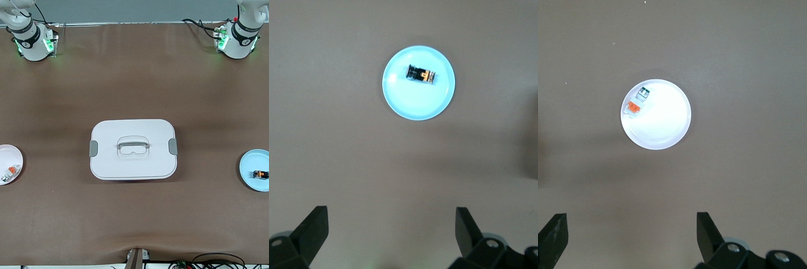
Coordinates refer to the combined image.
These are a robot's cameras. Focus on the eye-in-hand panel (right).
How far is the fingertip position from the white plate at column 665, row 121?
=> Around 43.9 centimeters, I'd say.
